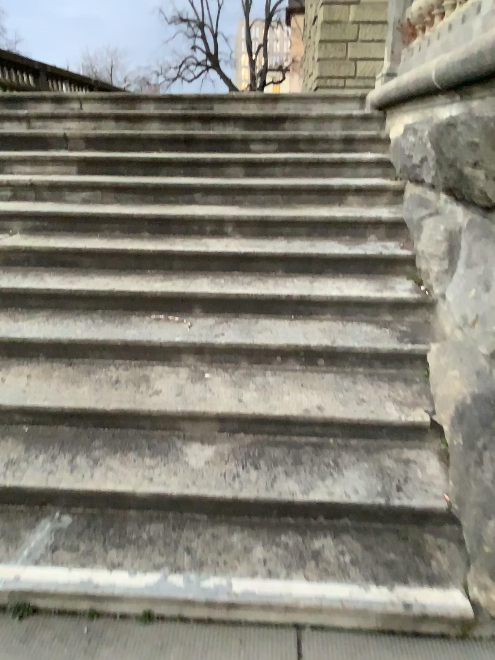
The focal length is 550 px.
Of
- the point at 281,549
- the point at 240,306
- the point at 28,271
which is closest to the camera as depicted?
the point at 281,549

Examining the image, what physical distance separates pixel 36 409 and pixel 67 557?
0.65 metres

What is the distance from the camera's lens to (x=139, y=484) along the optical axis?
197cm

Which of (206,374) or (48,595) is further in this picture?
(206,374)

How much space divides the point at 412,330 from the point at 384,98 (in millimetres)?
1806

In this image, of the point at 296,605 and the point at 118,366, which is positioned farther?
the point at 118,366

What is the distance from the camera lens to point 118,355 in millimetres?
2572

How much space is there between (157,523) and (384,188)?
2596 millimetres

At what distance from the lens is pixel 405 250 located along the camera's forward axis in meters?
2.98

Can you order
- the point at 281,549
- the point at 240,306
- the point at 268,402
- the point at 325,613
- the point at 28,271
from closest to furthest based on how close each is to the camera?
1. the point at 325,613
2. the point at 281,549
3. the point at 268,402
4. the point at 240,306
5. the point at 28,271

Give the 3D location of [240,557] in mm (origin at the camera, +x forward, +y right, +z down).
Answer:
(1812, -22, 779)

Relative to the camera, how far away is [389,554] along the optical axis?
1.84 meters

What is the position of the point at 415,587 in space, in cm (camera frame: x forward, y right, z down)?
(171, 53, 83)

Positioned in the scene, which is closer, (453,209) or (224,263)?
(453,209)

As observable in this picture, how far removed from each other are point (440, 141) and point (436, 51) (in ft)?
5.38

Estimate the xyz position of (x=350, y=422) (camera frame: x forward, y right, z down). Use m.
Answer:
(2.21, 0.42, 0.41)

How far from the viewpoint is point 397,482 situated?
2.01 metres

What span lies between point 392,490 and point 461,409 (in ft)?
1.25

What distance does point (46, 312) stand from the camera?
278 cm

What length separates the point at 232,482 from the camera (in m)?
1.99

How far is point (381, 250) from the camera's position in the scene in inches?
118

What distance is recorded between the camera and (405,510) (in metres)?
1.90

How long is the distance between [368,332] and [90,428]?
1.33m
